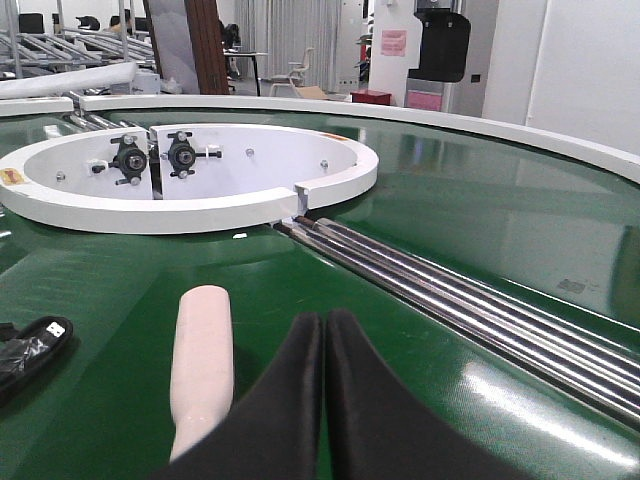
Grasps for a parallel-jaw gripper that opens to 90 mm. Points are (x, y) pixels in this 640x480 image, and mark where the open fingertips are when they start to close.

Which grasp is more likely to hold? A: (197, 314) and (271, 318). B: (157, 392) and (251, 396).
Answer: B

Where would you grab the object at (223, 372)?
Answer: [[156, 390], [250, 380]]

